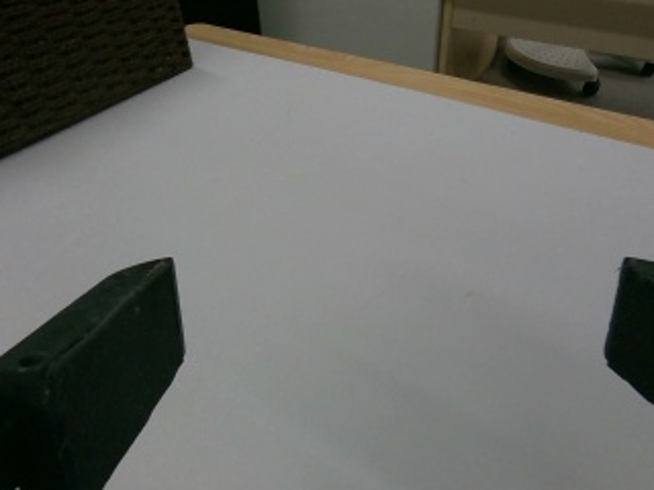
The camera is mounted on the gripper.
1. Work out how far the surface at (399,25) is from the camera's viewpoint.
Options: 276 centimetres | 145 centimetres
145 centimetres
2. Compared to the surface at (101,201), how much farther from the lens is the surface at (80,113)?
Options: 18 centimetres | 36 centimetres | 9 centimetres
9 centimetres
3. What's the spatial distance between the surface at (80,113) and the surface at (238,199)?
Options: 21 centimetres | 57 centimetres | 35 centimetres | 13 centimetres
21 centimetres
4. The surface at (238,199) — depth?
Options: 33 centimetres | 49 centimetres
33 centimetres
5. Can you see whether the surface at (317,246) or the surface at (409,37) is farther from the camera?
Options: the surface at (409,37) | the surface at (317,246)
the surface at (409,37)
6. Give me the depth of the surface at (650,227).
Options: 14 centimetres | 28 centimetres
28 centimetres
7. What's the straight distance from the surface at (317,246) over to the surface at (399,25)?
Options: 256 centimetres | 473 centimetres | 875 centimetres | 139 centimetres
139 centimetres
